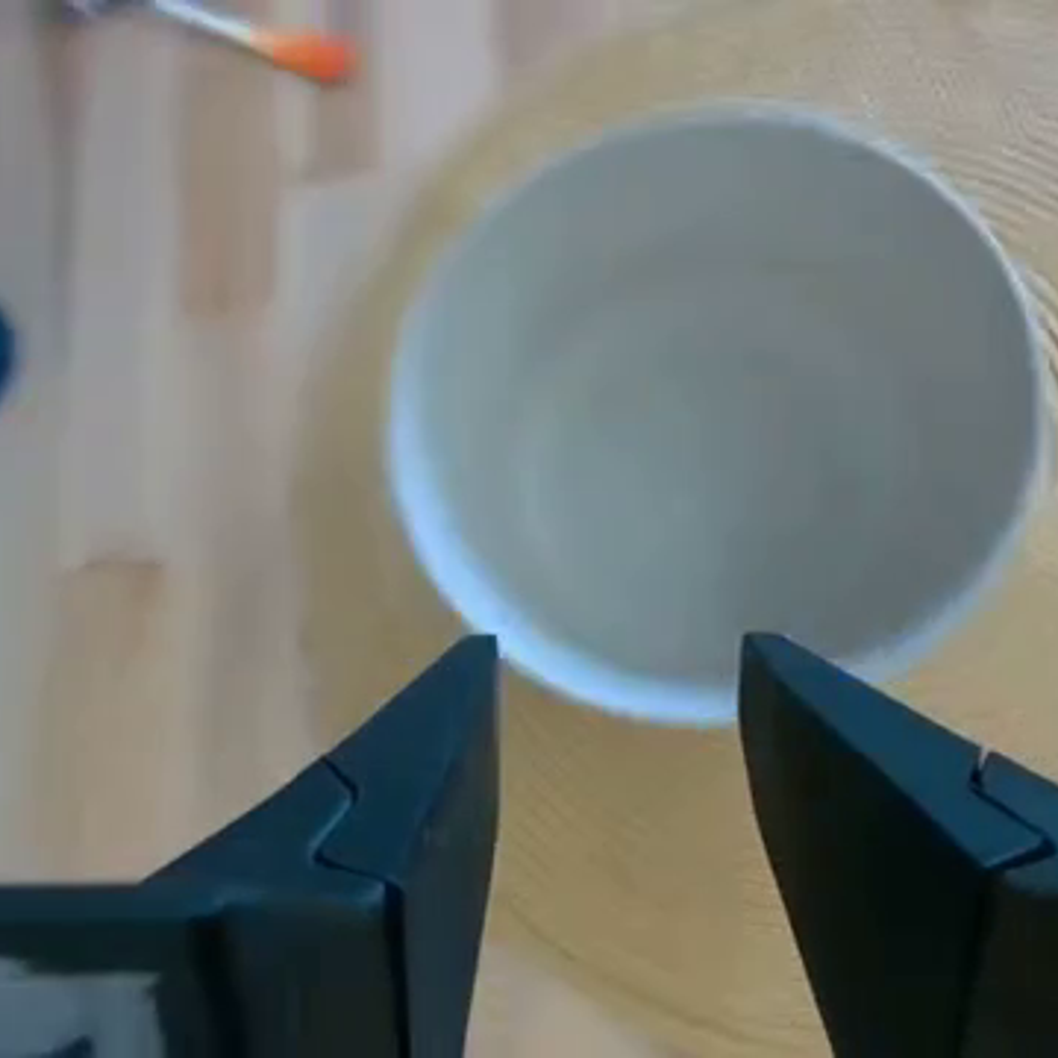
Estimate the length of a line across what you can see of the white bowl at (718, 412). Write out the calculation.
Physical size ≈ 16.7 cm
Edges: (399, 503), (1035, 323)
Apparent size = sqrt((1035 - 399)^2 + (503 - 323)^2) = 661 px
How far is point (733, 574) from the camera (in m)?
0.30
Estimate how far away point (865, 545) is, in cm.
28.8
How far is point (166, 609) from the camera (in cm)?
33.3
